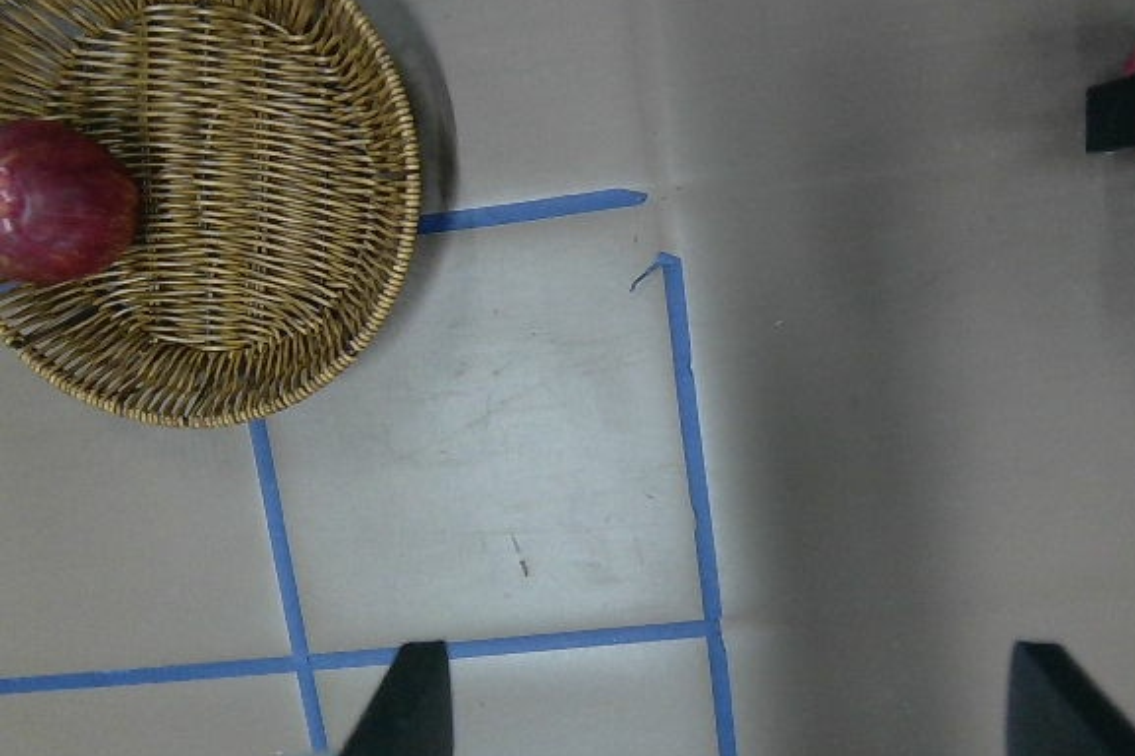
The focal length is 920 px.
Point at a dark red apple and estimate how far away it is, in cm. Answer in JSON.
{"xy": [67, 195], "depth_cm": 42.9}
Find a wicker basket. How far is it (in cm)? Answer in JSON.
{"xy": [172, 32], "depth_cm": 46.1}
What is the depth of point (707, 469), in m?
0.493
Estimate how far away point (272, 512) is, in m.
0.513
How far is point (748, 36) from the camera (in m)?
0.448
